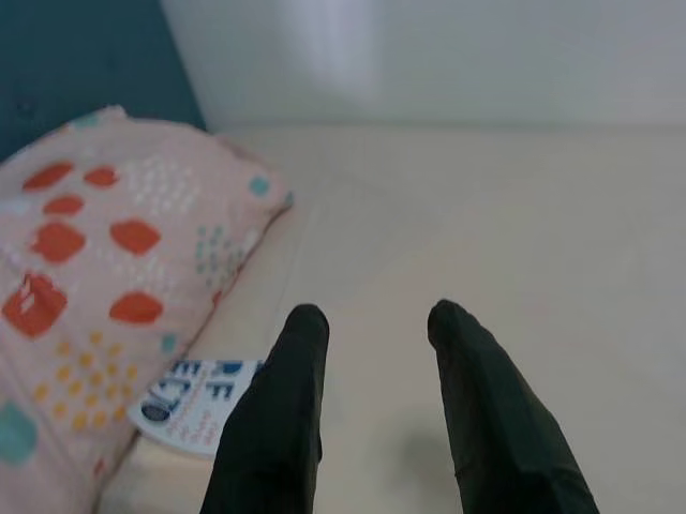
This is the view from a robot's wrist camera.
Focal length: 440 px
can see the small blue-and-white printed packet ... Yes.
Euclidean the spot at column 358, row 102–the spot at column 94, row 429 (inches) ... 32
the spot at column 181, row 25 to the spot at column 344, row 72 dist (inches) ... 15
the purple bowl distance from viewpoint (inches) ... Not in view.
